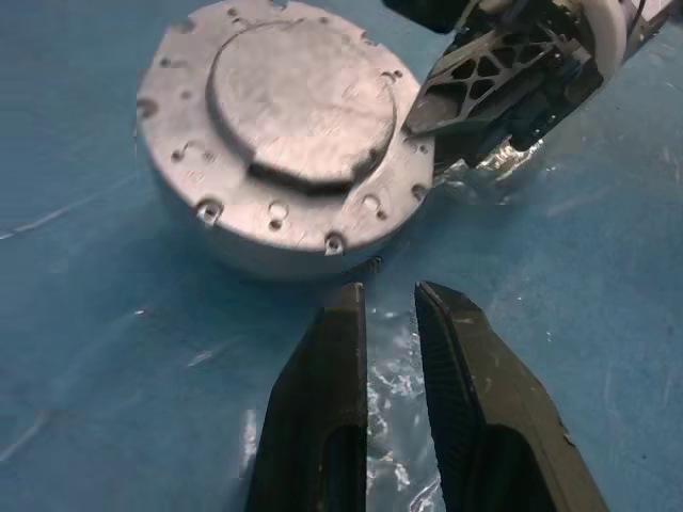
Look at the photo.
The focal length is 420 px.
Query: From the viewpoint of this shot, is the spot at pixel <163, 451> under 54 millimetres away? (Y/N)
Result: N
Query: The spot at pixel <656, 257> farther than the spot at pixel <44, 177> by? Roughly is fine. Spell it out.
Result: thirty-seven millimetres
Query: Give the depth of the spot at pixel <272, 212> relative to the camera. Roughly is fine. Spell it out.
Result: one hundred ten millimetres
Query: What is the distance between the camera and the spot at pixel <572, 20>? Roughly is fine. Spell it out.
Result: one hundred forty-seven millimetres
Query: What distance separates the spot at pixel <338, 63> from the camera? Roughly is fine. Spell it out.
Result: one hundred twenty-nine millimetres
